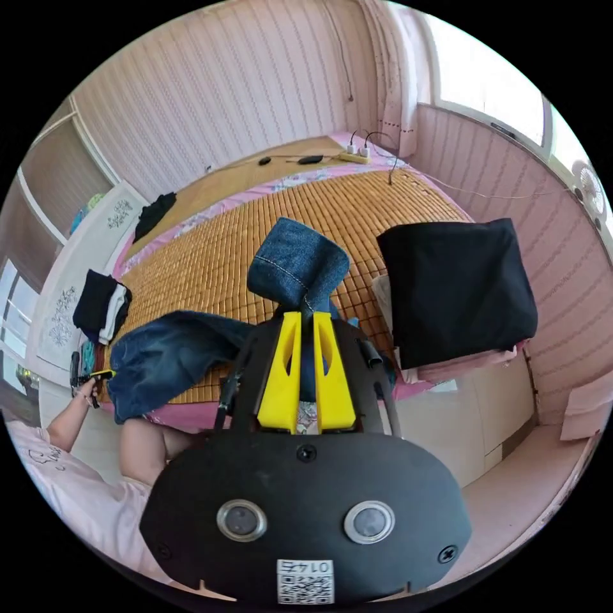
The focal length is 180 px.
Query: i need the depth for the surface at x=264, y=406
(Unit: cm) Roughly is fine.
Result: ~6 cm
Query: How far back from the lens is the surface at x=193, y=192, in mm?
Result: ~964 mm
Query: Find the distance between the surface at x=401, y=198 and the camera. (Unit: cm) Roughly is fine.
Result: ~48 cm
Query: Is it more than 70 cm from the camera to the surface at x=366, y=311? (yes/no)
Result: No
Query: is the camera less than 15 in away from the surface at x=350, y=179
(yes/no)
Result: No
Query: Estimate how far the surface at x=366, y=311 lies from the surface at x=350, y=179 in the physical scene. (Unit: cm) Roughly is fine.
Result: ~59 cm
